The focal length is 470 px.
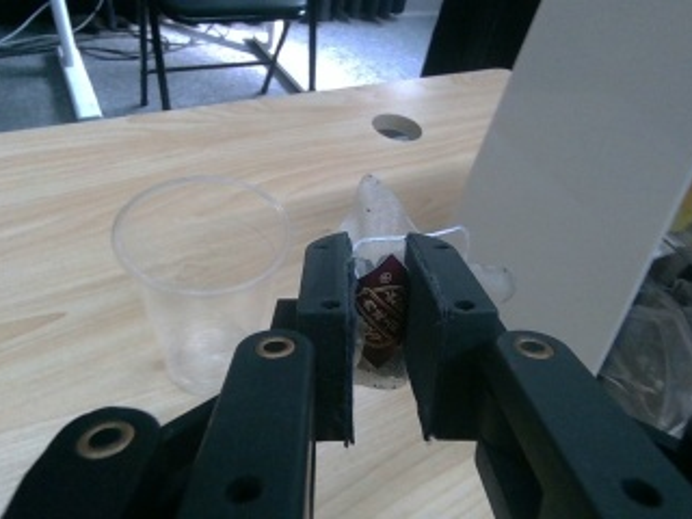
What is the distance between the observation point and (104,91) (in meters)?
1.534

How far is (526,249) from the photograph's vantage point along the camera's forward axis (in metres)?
0.219

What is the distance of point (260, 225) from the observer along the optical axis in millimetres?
214

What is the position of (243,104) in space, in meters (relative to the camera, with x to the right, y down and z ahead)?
(-0.098, -0.147, 0.442)

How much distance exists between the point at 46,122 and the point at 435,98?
1.337 meters

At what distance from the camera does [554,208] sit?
0.658 ft

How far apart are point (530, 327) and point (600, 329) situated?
38mm

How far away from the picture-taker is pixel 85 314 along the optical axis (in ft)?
0.843

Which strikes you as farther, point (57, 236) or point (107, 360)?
point (57, 236)

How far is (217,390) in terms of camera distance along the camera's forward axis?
9.33 inches

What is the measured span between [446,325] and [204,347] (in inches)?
5.83

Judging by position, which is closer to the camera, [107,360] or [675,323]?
[675,323]

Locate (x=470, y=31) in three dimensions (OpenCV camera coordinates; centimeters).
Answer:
(35.1, -64.6, 133.4)

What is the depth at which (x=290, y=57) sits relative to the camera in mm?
1836

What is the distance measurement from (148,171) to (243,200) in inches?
6.88

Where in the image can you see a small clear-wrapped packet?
[379, 314]

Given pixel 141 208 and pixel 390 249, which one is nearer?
pixel 390 249

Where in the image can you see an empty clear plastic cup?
[200, 269]

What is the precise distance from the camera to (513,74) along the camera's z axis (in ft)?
0.674
